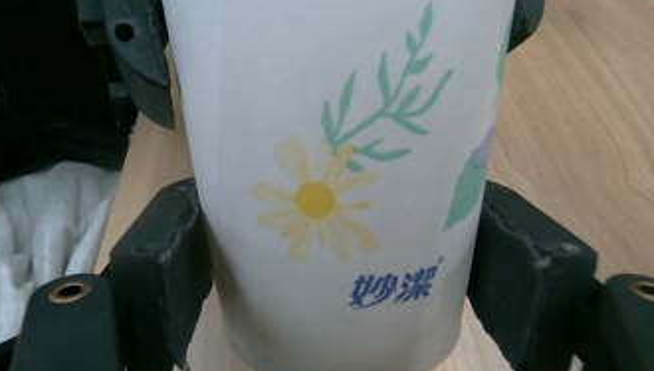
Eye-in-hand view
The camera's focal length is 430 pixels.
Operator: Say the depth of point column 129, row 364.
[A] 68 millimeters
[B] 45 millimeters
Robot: [A]
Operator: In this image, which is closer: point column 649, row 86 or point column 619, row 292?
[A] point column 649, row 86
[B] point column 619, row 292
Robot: [B]
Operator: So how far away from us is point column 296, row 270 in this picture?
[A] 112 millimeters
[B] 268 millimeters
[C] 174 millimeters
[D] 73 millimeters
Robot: [D]
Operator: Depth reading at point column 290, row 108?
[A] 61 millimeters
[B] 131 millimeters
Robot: [A]
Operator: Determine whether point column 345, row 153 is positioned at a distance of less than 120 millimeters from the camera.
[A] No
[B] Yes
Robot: [B]
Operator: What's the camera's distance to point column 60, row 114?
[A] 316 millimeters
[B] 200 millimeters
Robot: [A]
